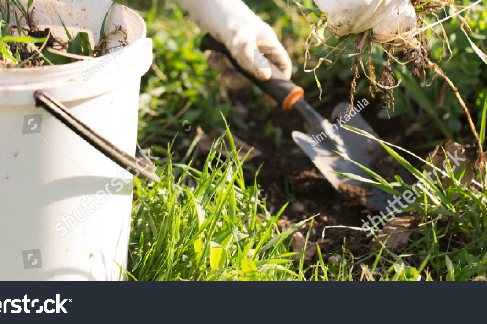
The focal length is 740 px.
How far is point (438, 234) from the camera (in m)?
0.799
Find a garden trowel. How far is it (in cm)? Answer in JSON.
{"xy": [323, 132], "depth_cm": 91.5}
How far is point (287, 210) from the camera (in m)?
0.881
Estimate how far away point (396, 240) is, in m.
0.798
